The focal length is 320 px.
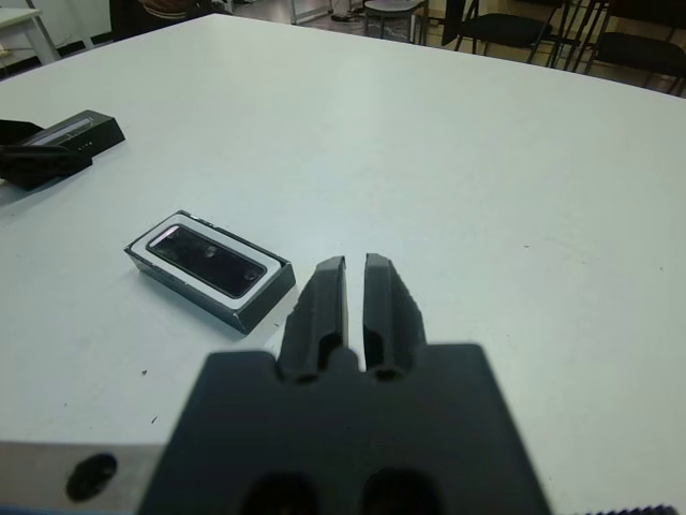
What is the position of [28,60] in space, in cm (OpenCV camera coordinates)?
(-302.6, -199.6, 276.9)

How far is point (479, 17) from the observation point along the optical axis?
2.002m

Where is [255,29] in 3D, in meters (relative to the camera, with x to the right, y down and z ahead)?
(-0.215, -0.537, 0.689)

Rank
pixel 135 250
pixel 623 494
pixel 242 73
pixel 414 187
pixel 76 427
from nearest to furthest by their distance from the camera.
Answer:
1. pixel 623 494
2. pixel 76 427
3. pixel 135 250
4. pixel 414 187
5. pixel 242 73

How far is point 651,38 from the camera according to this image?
5.760 ft

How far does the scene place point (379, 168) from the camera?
315 mm

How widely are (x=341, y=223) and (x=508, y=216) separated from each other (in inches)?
5.50

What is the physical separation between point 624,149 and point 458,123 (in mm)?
177

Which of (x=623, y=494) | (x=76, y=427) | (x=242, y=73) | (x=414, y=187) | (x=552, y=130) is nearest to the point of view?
(x=623, y=494)

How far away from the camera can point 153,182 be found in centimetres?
30.5

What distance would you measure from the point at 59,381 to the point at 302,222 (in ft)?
0.602

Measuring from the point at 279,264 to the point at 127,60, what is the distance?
0.655 m

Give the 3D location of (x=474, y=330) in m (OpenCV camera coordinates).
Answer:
(0.073, 0.034, 0.193)

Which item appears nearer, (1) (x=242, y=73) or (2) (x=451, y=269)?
(2) (x=451, y=269)

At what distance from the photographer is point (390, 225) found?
0.258 meters

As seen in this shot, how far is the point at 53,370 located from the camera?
18.0cm

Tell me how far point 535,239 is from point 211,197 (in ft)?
0.903

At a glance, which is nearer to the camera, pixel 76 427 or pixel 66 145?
pixel 76 427

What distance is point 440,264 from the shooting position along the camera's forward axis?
230 mm

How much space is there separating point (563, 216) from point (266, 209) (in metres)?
0.251

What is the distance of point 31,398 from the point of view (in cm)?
16.9

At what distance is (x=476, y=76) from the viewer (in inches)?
18.66

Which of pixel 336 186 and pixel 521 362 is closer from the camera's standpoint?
pixel 521 362
